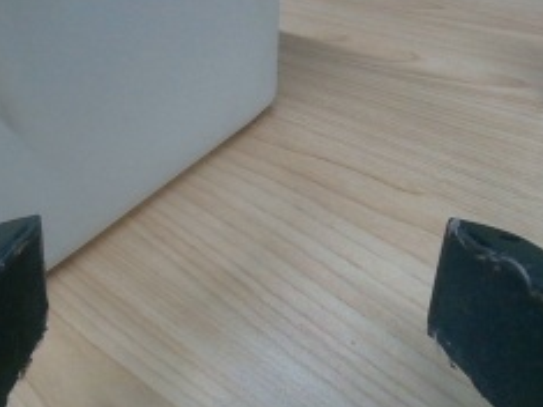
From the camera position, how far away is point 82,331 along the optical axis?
147 millimetres

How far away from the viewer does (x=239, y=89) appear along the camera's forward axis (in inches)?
7.96

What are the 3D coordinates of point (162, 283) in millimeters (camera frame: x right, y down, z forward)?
(-36, 26, 161)

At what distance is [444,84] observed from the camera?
25.0cm

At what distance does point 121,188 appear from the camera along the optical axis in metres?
0.17

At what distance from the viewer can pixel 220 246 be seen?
174mm

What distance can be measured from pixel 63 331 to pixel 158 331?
0.03m

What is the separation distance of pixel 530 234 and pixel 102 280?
14.1 cm

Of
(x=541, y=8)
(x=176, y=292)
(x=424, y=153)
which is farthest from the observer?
(x=541, y=8)

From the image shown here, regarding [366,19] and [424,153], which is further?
[366,19]

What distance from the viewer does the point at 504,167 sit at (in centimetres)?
20.4

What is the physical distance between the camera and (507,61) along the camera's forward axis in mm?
265

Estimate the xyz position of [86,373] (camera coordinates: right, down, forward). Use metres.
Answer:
(-0.053, 0.049, 0.136)

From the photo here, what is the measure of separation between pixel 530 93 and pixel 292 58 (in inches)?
4.33

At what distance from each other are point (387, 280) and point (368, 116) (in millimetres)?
92

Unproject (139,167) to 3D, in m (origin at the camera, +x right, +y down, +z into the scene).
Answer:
(-0.047, -0.013, 0.174)

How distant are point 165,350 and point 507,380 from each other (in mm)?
91

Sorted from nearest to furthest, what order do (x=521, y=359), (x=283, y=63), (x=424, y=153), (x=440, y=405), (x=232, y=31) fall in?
(x=521, y=359)
(x=440, y=405)
(x=232, y=31)
(x=424, y=153)
(x=283, y=63)

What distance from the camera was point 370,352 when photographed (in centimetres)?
14.4

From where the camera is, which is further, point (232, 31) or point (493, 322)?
point (232, 31)

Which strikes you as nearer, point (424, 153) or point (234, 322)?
point (234, 322)

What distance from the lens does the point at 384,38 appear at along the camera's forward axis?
28.8 cm

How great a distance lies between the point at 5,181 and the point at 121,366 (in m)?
0.06
